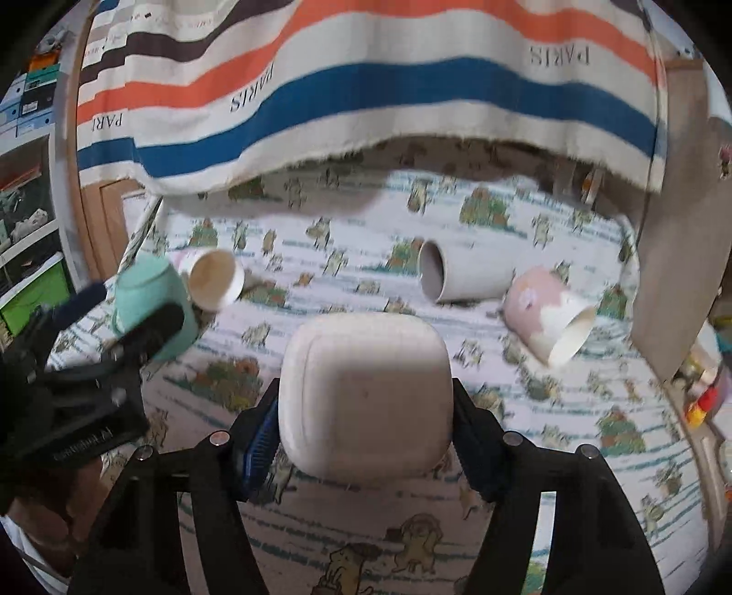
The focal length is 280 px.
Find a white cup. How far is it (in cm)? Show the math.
Pixel: (453, 273)
Edges: (459, 301), (468, 249)
Size in the image = √((468 − 459)² + (301 − 249)²) = 53 px
Actual size ≈ 6.5 cm
Distance = focal length × actual size / size in the image = 280 × 6.5 / 53 = 34.3 cm
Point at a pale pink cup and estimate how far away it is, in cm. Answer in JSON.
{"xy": [555, 321], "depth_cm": 23.2}
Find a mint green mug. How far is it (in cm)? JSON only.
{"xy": [151, 283], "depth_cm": 21.1}
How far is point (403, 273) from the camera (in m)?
0.418
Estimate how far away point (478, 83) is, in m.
0.230
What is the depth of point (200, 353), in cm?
25.8
